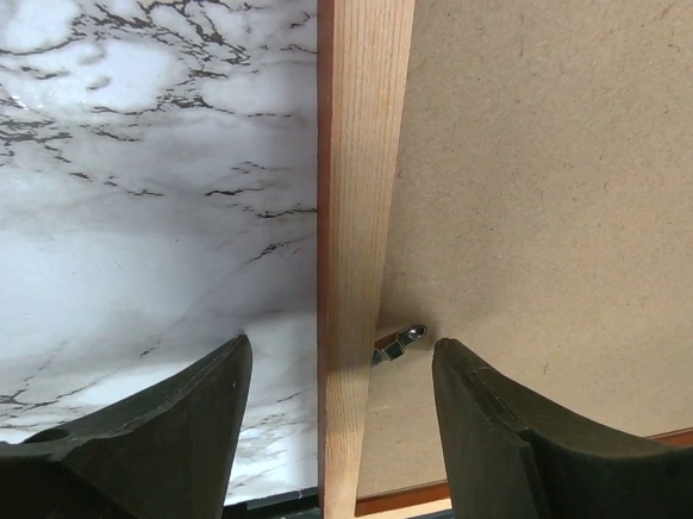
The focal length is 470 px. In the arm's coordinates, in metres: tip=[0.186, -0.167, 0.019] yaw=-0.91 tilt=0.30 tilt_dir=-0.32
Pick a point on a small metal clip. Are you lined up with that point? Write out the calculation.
Small metal clip: at (389, 348)
Spot straight below the gripper: (345, 350)
Offset right in the image ≈ 0.013 m
Offset up in the image ≈ 0.002 m
Image right, in the arm's axes = (cos(yaw), sin(yaw)) = (cos(-0.91), sin(-0.91)) = (0.614, -0.790)
Image up, in the arm's axes = (-sin(yaw), cos(yaw)) = (0.790, 0.614)
Move = offset right × image right + offset up × image up = 0.013 × (0.614, -0.790) + 0.002 × (0.790, 0.614) = (0.010, -0.009) m
Goal = tip + move = (0.186, -0.167) + (0.010, -0.009) = (0.196, -0.176) m
Distance to move = √(0.010² + (-0.009)²) = 0.013 m
Lined up (within 0.02 m)? 0.013 < 0.02, so yes
